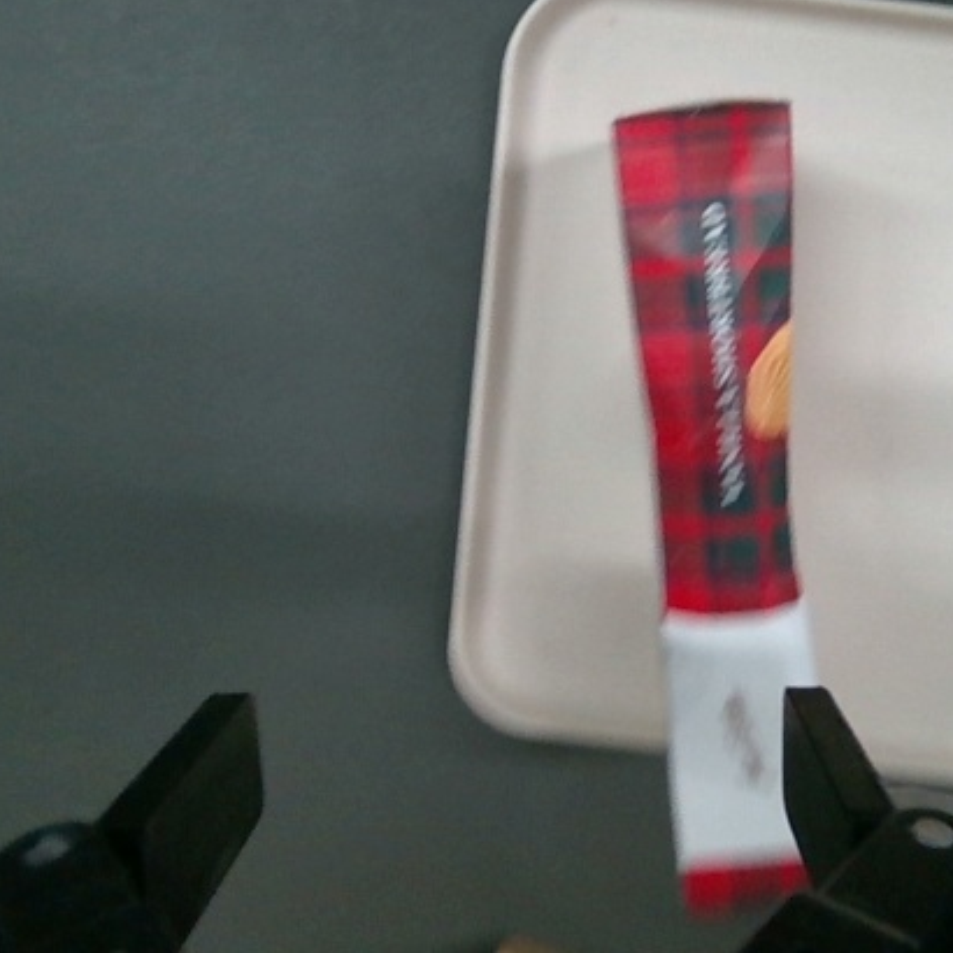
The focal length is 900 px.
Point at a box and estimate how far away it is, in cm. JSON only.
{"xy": [721, 373], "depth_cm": 20.4}
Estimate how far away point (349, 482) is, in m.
0.328
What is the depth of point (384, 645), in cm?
34.1
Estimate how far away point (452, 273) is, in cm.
31.2
